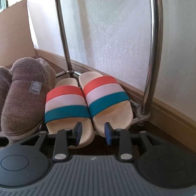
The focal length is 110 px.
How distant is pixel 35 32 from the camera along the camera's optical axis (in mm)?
831

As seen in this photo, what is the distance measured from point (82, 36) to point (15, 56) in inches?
41.73

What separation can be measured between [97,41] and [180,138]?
0.353 meters

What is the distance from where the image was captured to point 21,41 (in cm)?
87.3

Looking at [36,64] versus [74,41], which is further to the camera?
[74,41]

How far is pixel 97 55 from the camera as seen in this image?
348mm

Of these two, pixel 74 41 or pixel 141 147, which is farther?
pixel 74 41

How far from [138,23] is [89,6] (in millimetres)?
169

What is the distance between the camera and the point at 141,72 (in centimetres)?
25.0

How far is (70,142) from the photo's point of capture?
3.24 inches

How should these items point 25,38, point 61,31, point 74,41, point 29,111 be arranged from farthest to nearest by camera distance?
point 25,38 → point 74,41 → point 61,31 → point 29,111

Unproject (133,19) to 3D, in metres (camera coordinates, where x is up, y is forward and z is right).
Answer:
(0.167, 0.192, 0.077)

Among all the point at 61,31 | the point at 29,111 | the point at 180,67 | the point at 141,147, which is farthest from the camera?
the point at 61,31

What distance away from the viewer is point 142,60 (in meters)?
0.231

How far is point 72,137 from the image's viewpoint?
3.25 inches

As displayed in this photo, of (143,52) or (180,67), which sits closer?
(180,67)

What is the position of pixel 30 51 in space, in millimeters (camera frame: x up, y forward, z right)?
(488, 957, -701)

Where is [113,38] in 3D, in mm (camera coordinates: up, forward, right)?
(153, 265, 41)

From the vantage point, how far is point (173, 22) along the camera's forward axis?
0.432 feet

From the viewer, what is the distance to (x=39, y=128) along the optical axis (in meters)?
0.208

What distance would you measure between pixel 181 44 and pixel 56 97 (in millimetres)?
253

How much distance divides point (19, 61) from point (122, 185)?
30.0 cm

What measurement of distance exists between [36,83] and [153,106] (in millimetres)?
277
